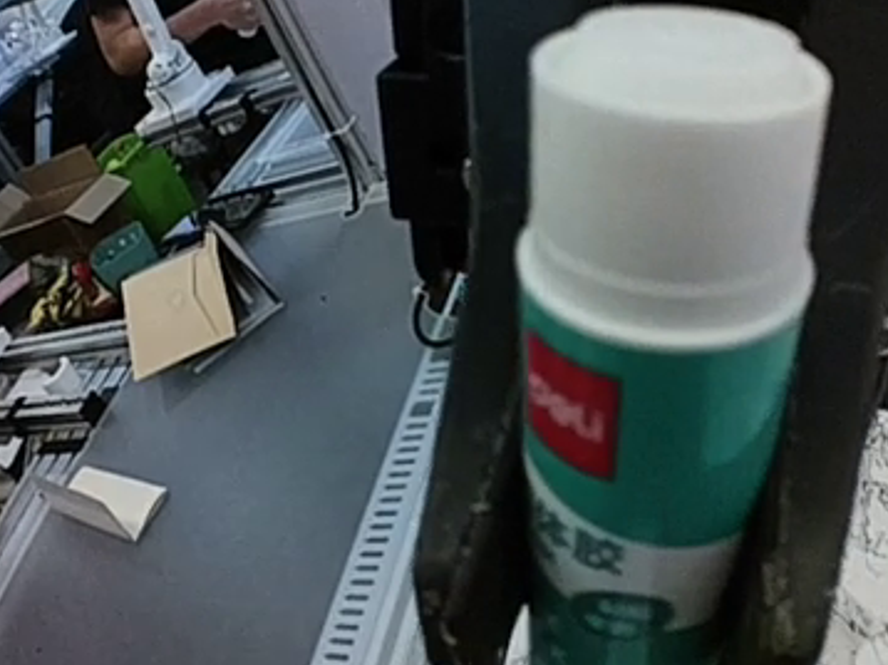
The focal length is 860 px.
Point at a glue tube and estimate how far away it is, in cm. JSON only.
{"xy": [678, 117], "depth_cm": 4.3}
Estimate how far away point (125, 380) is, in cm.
80.0
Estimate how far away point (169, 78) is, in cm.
135.5
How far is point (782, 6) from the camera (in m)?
0.102
